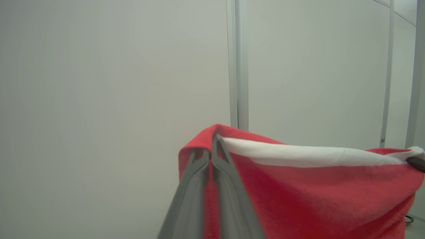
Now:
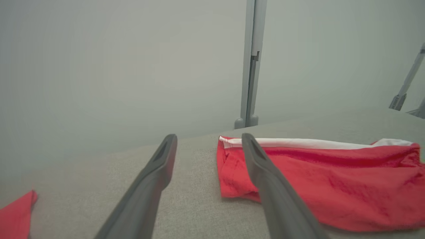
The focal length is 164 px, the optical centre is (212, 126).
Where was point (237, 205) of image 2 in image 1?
out of view
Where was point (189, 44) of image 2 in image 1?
[168, 176]
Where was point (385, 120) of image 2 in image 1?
out of view
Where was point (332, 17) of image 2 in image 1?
[299, 133]
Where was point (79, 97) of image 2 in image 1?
out of view
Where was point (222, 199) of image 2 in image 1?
out of view
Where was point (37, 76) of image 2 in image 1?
out of view
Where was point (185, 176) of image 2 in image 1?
out of view
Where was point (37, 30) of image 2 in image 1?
out of view
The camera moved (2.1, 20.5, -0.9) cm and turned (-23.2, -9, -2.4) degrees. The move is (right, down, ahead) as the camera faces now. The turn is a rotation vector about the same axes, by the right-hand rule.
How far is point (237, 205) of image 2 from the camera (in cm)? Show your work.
Match in image 1: out of view, so can't triangulate
Estimated depth ≈ 21.7 cm
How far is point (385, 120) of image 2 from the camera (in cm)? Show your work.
Match in image 1: out of view, so can't triangulate
Estimated depth ≈ 41.6 cm
